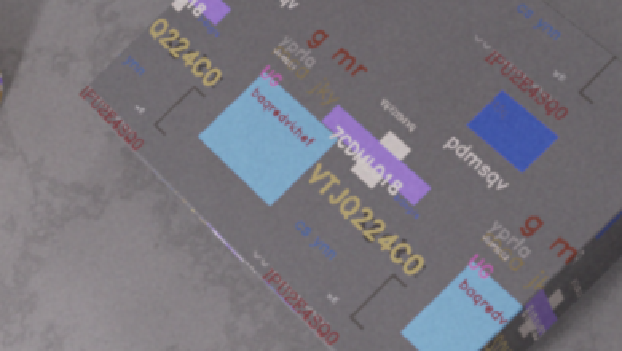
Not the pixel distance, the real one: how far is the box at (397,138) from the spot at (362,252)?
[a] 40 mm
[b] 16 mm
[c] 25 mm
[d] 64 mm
[d] 64 mm
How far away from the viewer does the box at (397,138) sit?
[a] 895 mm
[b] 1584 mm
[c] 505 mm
[a] 895 mm
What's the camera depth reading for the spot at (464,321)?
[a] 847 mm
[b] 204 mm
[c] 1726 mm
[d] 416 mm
[a] 847 mm
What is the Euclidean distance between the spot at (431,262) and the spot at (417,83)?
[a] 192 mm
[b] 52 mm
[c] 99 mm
[c] 99 mm
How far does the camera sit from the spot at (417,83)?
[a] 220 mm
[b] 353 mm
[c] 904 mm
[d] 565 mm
[c] 904 mm
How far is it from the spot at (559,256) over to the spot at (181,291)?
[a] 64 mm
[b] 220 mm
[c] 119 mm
[b] 220 mm
